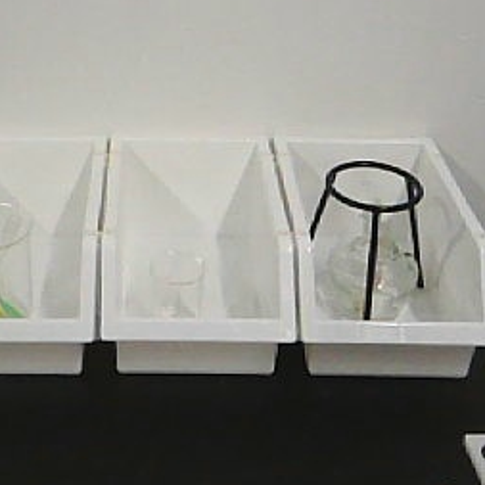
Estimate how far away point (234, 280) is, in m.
0.892
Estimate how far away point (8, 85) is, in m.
0.902
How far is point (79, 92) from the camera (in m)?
0.904
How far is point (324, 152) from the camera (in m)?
0.909
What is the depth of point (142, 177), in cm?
92.7
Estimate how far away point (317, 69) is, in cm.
89.1
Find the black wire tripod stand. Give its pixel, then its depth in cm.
(372, 186), 92.1 cm
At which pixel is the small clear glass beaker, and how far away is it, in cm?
(175, 275), 88.3 cm
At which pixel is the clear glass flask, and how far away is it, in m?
(346, 242), 0.949 m
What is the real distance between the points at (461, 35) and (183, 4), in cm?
26.1
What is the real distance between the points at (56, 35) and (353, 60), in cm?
27.9
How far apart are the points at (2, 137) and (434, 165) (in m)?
0.415
